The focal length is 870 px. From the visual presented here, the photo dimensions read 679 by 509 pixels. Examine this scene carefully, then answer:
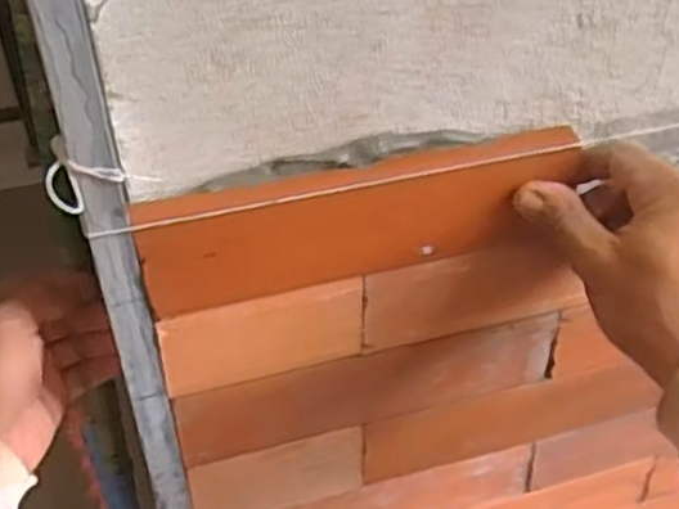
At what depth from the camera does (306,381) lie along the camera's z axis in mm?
504

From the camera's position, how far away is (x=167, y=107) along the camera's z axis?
0.392m

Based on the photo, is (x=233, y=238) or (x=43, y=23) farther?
(x=233, y=238)

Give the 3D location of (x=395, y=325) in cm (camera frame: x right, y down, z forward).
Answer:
(3.1, 4.0, 48.8)

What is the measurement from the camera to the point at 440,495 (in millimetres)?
612

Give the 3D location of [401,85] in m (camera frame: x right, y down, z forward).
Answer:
(0.030, -0.082, 0.422)

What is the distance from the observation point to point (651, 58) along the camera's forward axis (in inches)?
18.03

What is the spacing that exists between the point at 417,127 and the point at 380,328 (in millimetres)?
116

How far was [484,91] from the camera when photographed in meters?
0.438

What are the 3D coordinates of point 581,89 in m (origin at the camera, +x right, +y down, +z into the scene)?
(0.127, -0.087, 0.457)

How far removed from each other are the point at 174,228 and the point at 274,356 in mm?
109

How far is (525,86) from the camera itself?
444mm

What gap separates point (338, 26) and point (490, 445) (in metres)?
0.326

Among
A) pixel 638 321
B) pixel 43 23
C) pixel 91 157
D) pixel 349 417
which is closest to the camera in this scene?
pixel 43 23

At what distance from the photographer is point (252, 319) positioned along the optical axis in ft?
1.492

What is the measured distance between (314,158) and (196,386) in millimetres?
145

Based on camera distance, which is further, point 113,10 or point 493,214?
point 493,214

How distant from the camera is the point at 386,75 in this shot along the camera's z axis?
0.416 m

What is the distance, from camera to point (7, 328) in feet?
1.411

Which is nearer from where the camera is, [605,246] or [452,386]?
[605,246]

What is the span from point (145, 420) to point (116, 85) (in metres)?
0.194

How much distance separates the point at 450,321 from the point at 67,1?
27.5cm

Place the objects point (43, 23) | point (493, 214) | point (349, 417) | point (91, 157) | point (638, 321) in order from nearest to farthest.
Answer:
point (43, 23) < point (91, 157) < point (638, 321) < point (493, 214) < point (349, 417)
